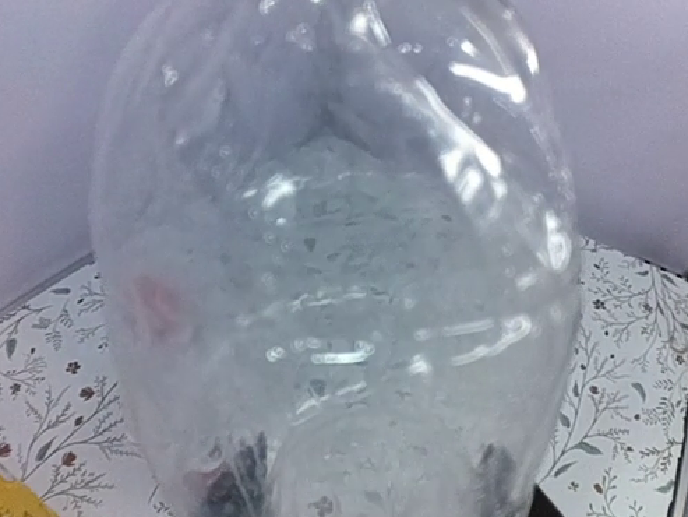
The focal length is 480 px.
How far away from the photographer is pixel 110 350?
18.10 inches

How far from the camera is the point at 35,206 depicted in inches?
19.56

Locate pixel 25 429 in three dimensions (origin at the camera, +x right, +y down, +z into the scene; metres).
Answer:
(-0.308, 0.169, 0.372)

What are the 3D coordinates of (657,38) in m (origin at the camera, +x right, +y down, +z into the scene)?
(0.430, -0.298, 0.504)

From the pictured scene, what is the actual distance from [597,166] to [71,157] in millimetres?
747

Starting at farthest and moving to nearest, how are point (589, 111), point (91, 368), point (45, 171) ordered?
point (589, 111), point (45, 171), point (91, 368)

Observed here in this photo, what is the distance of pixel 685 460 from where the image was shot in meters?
0.365

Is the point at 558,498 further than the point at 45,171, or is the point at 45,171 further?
the point at 45,171

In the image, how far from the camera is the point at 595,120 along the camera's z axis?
62.3cm

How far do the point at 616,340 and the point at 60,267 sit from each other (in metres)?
0.707

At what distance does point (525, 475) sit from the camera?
1.171 ft

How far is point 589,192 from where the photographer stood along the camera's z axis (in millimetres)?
688

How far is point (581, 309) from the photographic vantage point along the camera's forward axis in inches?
21.09

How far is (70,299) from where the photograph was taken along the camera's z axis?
0.512 m

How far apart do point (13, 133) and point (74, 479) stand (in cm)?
36.9

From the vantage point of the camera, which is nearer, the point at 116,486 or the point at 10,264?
the point at 116,486

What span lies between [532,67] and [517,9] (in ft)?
0.302

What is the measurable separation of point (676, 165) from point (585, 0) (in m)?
0.280

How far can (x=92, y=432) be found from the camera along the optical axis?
1.260 feet

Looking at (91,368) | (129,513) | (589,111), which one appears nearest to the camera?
(129,513)

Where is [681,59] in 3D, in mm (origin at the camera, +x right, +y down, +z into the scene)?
(464, -269, 498)

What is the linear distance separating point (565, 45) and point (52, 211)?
737 mm

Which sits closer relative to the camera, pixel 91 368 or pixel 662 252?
pixel 91 368
